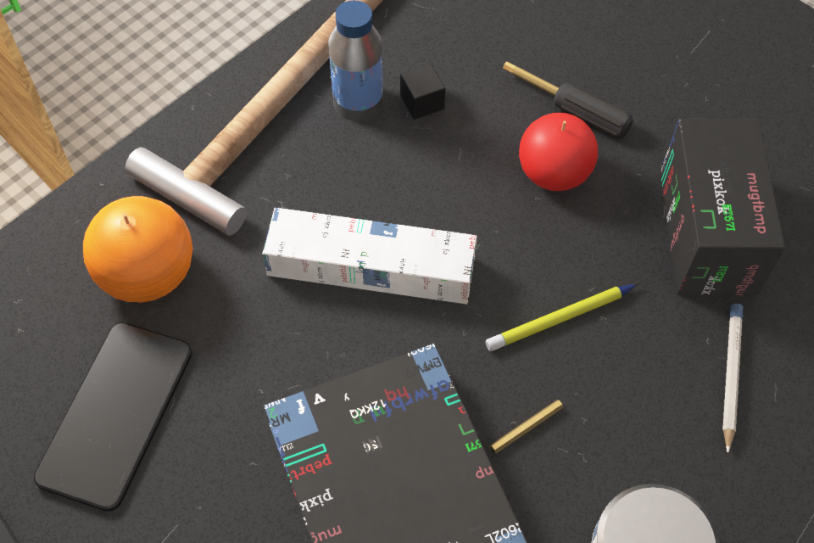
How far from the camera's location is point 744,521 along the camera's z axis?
0.790m

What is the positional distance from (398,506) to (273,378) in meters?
0.154

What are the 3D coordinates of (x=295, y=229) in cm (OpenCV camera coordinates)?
(-9.0, -3.4, 87.3)

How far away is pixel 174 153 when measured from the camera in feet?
3.131

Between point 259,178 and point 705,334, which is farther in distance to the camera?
point 259,178

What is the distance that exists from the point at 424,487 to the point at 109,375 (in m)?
0.262

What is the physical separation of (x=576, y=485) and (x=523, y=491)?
0.039m

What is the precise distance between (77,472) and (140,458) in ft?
0.150

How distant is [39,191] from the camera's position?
2046 mm

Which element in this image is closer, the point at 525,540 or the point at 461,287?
the point at 525,540

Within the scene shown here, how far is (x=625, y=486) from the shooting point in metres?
0.803

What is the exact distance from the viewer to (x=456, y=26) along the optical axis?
1031mm

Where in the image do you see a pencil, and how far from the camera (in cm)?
(733,373), 84.0 cm

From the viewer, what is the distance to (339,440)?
0.783 metres

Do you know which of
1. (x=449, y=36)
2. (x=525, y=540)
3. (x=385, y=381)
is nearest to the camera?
(x=525, y=540)

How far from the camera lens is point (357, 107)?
0.956 metres

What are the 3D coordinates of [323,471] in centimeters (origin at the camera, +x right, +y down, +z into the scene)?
(-5.9, 14.2, 77.2)

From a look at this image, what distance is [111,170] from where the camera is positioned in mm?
945
